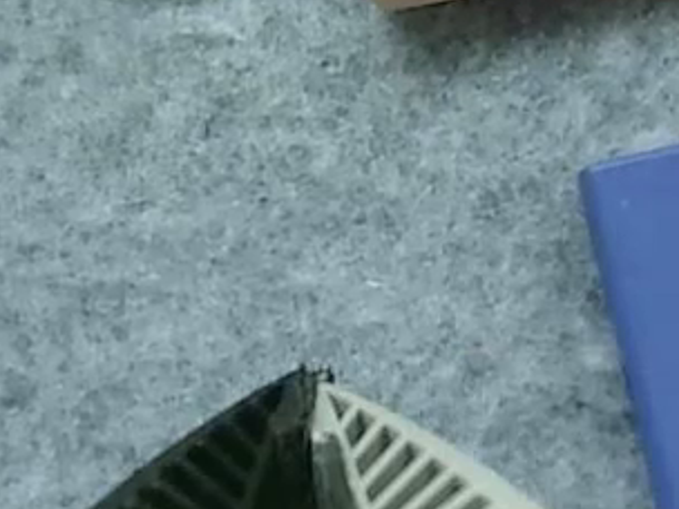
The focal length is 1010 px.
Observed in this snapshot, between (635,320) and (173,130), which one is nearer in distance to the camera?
(635,320)

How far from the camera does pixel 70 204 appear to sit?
0.471ft

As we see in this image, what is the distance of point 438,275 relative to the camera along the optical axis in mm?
133

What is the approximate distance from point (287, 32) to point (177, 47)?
0.052ft

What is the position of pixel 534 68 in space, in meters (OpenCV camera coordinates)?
(0.026, -0.025, 0.133)

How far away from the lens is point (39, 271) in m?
0.144

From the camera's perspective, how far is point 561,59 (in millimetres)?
132

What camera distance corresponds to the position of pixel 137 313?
0.461 feet

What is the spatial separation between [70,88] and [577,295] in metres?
0.076

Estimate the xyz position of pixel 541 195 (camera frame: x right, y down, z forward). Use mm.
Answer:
(26, -8, 131)

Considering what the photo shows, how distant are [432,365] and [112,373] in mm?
44

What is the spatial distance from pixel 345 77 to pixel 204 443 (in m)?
0.054

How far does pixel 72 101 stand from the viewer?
0.145m

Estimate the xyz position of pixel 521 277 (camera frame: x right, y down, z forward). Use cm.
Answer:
(2.4, 0.3, 13.1)

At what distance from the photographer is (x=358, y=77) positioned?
0.137m

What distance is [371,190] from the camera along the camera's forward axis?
0.135 metres

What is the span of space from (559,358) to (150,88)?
6.7 cm

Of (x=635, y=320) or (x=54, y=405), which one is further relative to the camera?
(x=54, y=405)

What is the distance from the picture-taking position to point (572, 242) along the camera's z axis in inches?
5.11

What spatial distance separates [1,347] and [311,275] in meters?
0.046
